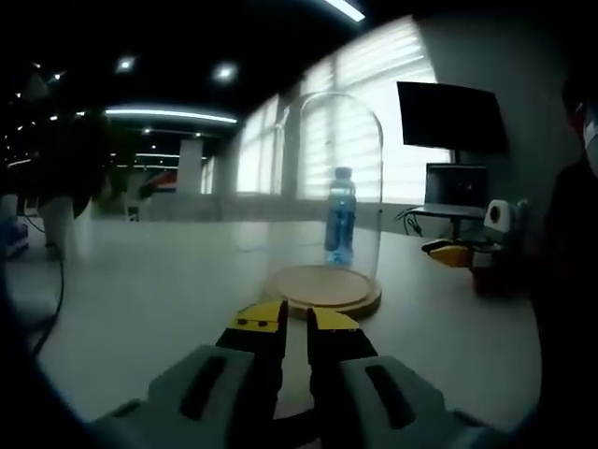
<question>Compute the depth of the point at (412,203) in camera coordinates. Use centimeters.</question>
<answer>130.3 centimetres</answer>
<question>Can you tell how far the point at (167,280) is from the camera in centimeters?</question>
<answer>25.7 centimetres</answer>
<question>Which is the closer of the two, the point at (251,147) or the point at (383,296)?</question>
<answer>The point at (383,296)</answer>
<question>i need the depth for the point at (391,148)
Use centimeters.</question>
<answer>143.0 centimetres</answer>
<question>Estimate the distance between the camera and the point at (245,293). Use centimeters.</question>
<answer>26.2 centimetres</answer>
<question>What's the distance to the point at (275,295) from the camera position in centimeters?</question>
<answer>23.6 centimetres</answer>
